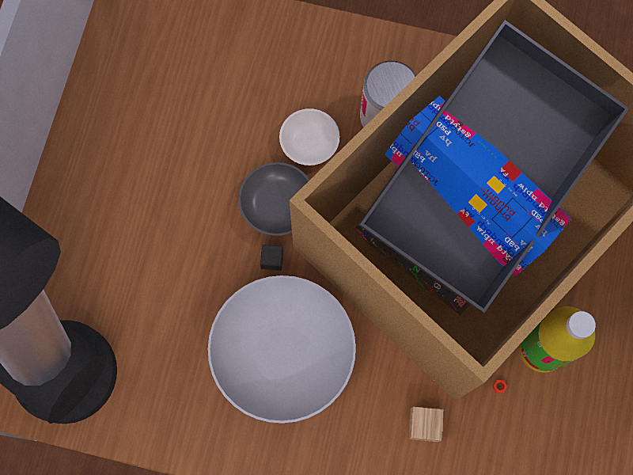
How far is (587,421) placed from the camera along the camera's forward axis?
4.043ft

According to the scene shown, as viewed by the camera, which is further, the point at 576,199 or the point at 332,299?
the point at 576,199

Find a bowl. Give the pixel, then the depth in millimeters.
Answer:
[309, 137], 1329 millimeters

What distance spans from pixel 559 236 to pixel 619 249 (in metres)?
0.084

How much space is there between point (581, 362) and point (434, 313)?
0.679 ft

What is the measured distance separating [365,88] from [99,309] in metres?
0.466

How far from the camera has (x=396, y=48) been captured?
137.0cm

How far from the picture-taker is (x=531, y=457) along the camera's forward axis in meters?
1.220

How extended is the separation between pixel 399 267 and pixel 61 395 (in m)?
0.467

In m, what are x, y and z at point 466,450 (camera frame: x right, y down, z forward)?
(0.196, 0.278, 1.222)

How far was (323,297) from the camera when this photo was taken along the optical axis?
4.008 feet

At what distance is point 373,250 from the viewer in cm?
128.8

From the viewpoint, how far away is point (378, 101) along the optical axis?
4.034ft

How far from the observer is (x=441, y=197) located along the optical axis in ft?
3.656

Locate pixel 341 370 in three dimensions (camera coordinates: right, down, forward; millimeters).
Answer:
(32, 172, 1211)

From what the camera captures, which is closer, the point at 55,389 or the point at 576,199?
the point at 55,389

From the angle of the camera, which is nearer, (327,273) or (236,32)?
(327,273)

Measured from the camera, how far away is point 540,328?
44.76 inches
